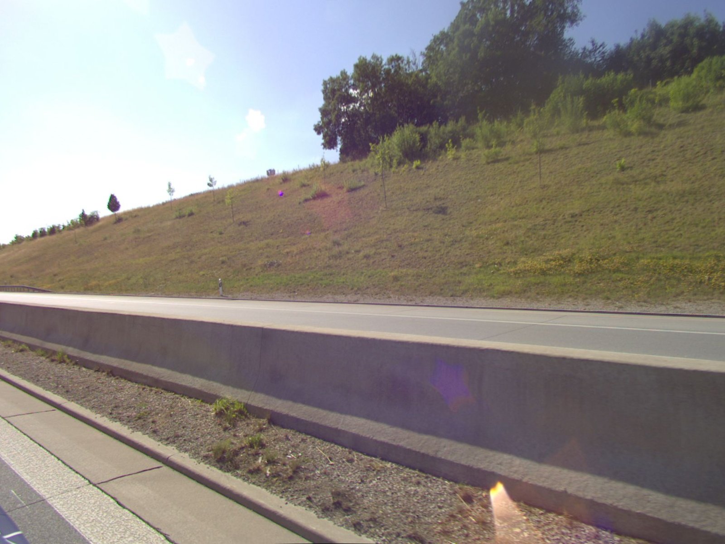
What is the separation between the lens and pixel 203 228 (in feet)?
175

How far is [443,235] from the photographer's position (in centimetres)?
2581

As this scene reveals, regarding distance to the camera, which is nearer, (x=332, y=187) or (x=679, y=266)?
(x=679, y=266)

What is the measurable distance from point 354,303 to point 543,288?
770 cm

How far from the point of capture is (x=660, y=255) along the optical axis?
1710 centimetres

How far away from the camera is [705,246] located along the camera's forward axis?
1684cm

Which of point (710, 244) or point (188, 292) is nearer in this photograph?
point (710, 244)

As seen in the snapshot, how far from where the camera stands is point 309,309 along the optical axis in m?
17.7

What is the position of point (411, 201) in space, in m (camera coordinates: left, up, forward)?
(-3.66, 5.19, 34.49)

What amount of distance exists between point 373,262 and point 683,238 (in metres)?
14.0

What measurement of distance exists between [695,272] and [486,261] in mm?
7743

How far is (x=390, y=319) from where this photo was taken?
1302cm

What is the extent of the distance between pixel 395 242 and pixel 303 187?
107 ft

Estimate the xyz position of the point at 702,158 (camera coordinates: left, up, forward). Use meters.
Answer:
(-17.29, 5.63, 24.22)

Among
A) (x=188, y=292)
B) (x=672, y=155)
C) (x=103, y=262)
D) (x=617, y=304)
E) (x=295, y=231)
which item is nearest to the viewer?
(x=617, y=304)

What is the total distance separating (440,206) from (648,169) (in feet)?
37.8

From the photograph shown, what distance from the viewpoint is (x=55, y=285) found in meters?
51.9

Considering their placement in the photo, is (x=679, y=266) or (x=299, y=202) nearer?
(x=679, y=266)

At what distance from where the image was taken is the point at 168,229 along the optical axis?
61.7 m

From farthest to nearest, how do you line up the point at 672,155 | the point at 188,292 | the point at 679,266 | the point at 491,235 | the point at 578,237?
the point at 188,292
the point at 672,155
the point at 491,235
the point at 578,237
the point at 679,266

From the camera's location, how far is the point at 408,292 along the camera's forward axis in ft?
68.3

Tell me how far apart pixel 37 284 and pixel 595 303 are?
6624 centimetres

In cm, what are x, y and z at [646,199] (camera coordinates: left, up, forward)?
(-1316, 329, 2192)
